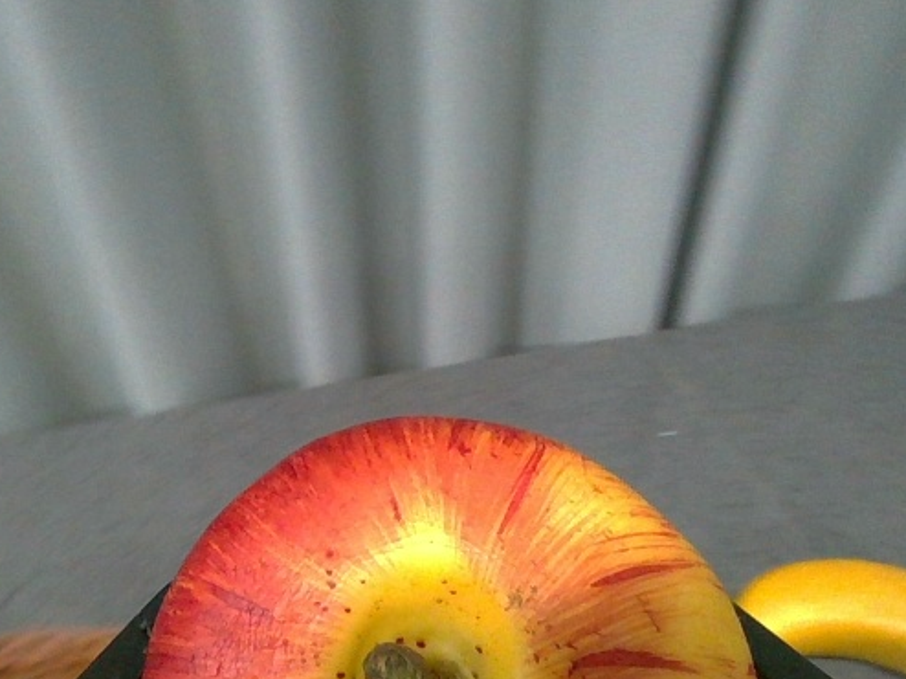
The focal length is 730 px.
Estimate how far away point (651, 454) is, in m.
0.407
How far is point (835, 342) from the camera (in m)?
0.468
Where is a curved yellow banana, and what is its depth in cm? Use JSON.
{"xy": [837, 608], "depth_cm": 29.4}
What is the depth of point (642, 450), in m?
0.410
